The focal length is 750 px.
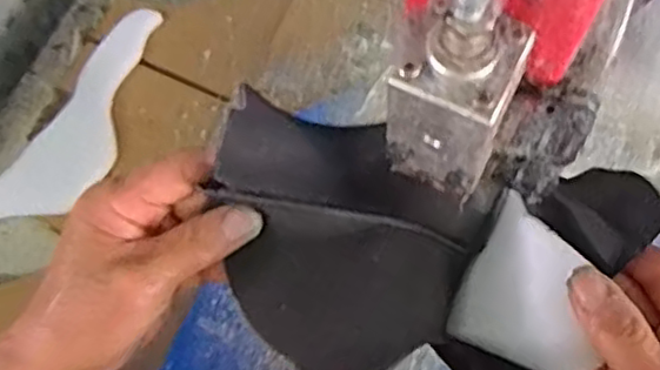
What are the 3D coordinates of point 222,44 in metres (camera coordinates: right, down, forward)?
(-0.081, -0.109, 0.576)

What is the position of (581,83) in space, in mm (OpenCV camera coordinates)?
(84, -34, 242)

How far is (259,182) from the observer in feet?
1.15

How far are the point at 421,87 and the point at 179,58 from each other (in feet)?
1.28

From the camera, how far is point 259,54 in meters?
0.57

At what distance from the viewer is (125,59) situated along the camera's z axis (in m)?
0.57

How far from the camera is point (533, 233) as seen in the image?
35.6cm

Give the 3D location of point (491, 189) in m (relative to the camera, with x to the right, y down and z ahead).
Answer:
(0.079, 0.002, 0.359)

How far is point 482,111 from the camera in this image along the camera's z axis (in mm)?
215

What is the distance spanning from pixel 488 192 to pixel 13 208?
363mm

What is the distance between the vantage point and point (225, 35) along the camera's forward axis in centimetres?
57.9

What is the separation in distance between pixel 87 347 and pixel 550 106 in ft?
0.78

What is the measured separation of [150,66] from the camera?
22.64 inches

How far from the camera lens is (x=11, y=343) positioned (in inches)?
13.88

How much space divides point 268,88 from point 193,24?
8.4 centimetres

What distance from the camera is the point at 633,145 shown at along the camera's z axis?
1.766 ft

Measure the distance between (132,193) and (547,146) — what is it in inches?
7.69
